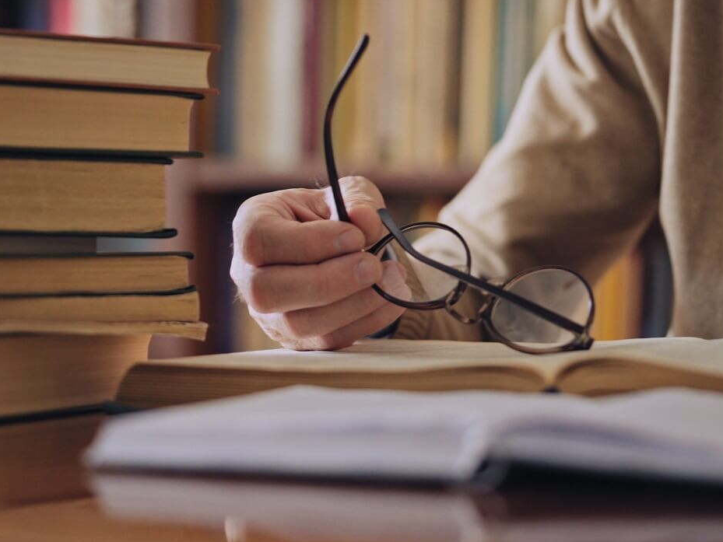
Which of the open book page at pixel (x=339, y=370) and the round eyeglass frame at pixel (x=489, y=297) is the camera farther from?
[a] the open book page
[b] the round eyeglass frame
b
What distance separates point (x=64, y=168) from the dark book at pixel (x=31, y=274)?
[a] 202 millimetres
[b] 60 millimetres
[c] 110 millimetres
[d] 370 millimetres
b
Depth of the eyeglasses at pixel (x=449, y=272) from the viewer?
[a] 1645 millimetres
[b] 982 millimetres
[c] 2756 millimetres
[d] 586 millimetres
b
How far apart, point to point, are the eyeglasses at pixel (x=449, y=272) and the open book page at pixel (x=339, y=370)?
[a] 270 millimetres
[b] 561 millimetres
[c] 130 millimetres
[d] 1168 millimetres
c
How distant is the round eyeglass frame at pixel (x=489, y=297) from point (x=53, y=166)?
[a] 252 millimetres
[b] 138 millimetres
a
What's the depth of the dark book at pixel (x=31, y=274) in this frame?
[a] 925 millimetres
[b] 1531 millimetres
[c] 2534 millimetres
a
